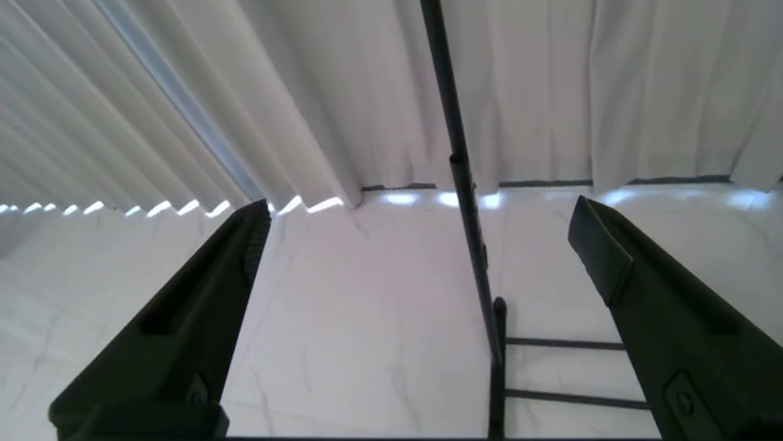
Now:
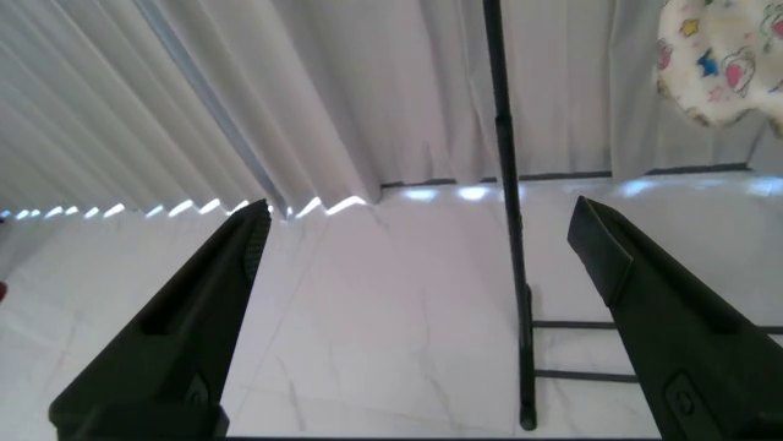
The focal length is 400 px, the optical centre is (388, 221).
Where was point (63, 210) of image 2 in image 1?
[41, 206]
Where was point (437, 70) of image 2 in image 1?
[414, 75]
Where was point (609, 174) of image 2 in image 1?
[590, 183]
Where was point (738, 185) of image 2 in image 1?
[719, 197]
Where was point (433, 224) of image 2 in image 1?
[412, 231]
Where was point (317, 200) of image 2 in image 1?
[296, 202]
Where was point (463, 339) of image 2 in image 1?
[436, 355]
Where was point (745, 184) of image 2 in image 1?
[726, 196]
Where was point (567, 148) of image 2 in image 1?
[548, 156]
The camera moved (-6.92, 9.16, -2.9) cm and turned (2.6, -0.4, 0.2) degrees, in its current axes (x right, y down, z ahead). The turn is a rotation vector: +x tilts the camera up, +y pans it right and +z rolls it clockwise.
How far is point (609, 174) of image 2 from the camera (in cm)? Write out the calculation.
Same point in image 1: (590, 183)
Lens distortion: small
Corrected for the turn = (590, 183) rotated by (-2.6, 0.4, -0.2) degrees = (593, 200)
Shift in y = 200 - 174 = 26 px
Pixels from centre = 200 - 221 = -21 px
Depth = (focal length * move down - pixels from centre * move ahead) / shift = (400 * 9.16 - (-21) * (-2.9)) / 26 = (3664 - 60.9) / 26 = 3603.1 / 26 = 138.6 cm
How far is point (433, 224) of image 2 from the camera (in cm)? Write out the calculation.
Same point in image 1: (412, 231)
Lens distortion: small
Corrected for the turn = (412, 231) rotated by (-2.6, 0.4, -0.2) degrees = (415, 249)
Shift in y = 249 - 224 = 25 px
Pixels from centre = 249 - 221 = 28 px
Depth = (focal length * move down - pixels from centre * move ahead) / shift = (400 * 9.16 - 28 * (-2.9)) / 25 = (3664 - (-81.2)) / 25 = 3745.2 / 25 = 149.8 cm
